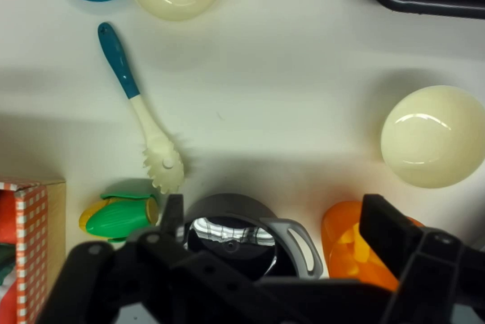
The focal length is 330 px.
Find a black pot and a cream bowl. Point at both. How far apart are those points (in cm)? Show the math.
Black pot: at (227, 204), depth ≈ 27.1 cm
Cream bowl: at (434, 135), depth ≈ 27.7 cm
Difference in the image plane ≈ 18.3 cm
Depth difference = 27.7 - 27.1 = 0.6 cm
Distance = √(difference in the image plane² + depth difference²) = √(18.3² + 0.6²) = 18.3 cm
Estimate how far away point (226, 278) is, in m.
0.088
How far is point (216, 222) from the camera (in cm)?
32.2
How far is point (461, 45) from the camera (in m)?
0.275
